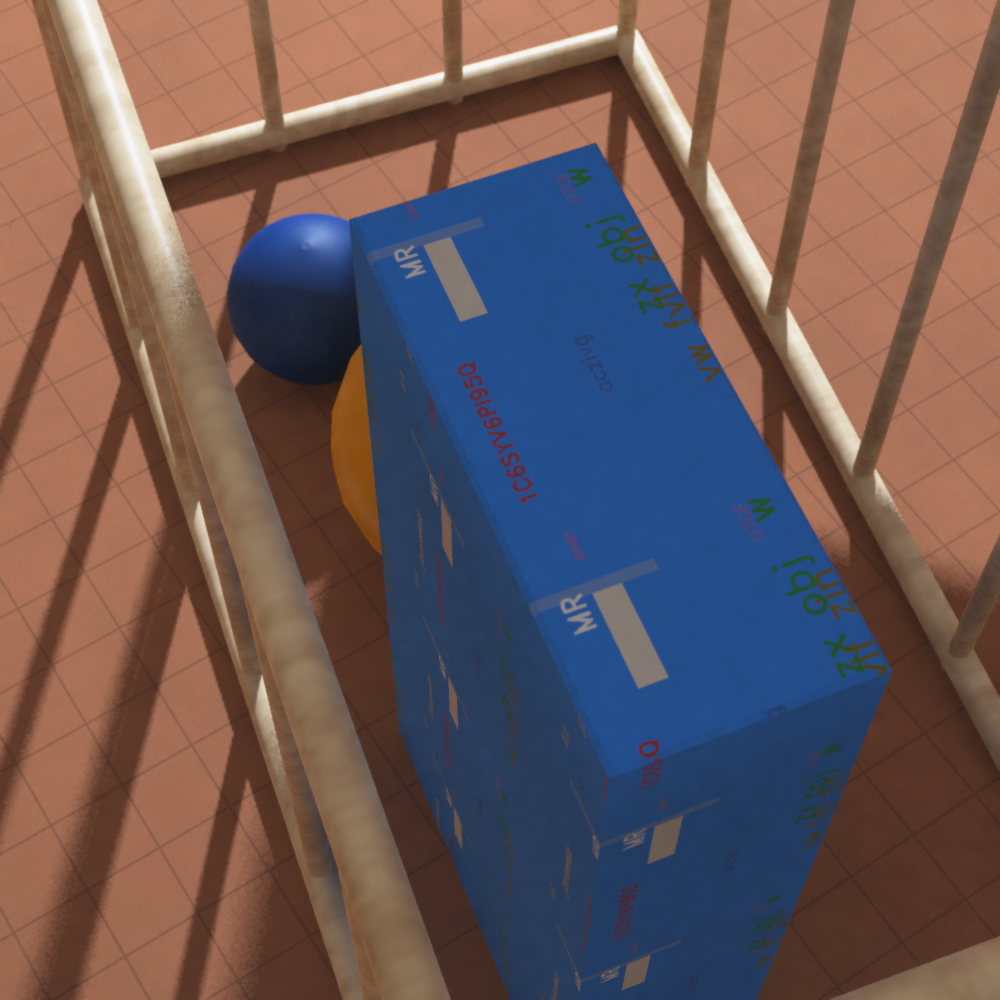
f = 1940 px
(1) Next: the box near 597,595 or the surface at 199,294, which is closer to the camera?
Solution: the box near 597,595
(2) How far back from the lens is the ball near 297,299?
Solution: 43.2 cm
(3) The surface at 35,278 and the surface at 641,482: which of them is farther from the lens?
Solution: the surface at 35,278
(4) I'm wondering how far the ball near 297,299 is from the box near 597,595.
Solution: 21.1 cm
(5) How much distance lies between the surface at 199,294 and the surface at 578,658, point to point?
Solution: 8.1 cm
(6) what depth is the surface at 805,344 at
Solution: 46.0 cm
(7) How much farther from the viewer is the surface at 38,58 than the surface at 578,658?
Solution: 28.4 cm
